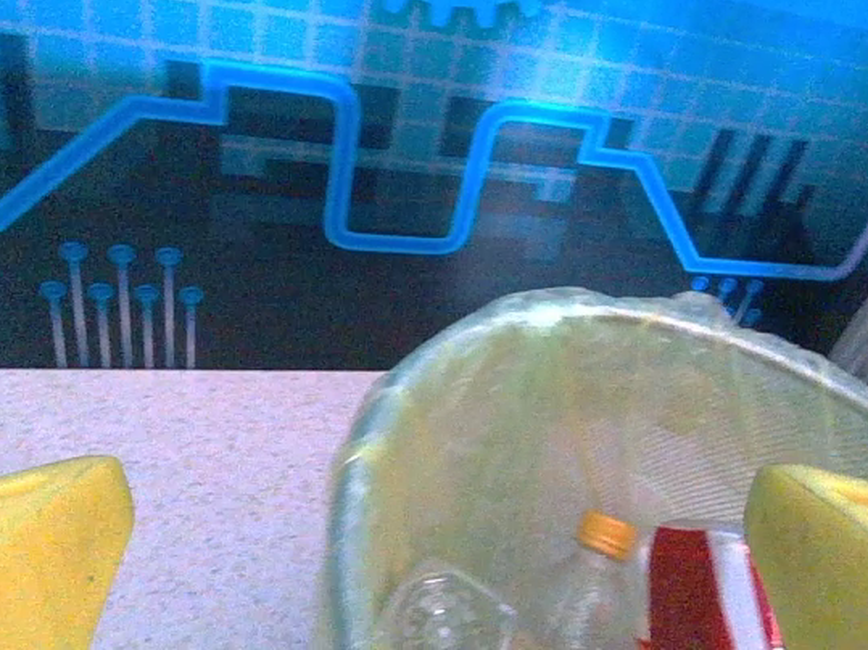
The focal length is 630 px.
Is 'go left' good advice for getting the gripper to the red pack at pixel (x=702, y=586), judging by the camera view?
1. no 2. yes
1

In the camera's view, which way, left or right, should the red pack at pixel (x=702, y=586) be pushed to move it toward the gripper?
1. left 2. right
1

